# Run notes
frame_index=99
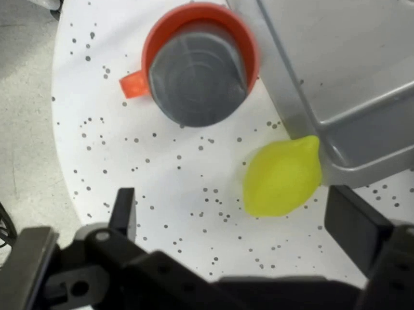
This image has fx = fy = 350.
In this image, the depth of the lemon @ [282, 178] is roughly 8.1 inches.
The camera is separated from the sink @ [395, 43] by 10.4 inches.
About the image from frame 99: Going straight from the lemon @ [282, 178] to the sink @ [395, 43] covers 5.5 inches.
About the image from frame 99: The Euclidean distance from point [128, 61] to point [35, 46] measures 25.0 inches.
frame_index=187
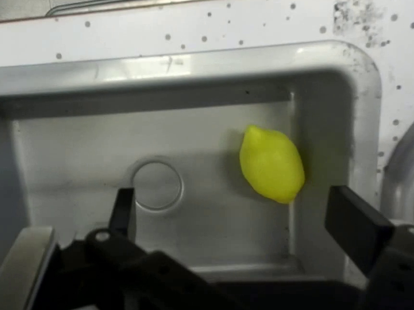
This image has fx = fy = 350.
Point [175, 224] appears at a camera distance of 10.4 inches.
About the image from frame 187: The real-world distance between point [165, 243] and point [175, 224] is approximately 0.7 inches.
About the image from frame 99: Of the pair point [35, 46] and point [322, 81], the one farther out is point [35, 46].
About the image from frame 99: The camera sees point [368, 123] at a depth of 9.6 inches.
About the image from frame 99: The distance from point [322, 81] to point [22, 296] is 9.9 inches.
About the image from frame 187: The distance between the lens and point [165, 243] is 10.5 inches.
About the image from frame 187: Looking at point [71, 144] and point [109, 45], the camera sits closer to point [109, 45].
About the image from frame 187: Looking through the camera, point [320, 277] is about 8.9 inches away.
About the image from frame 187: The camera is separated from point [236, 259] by 10.6 inches.
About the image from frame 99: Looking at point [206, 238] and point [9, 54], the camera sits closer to point [206, 238].
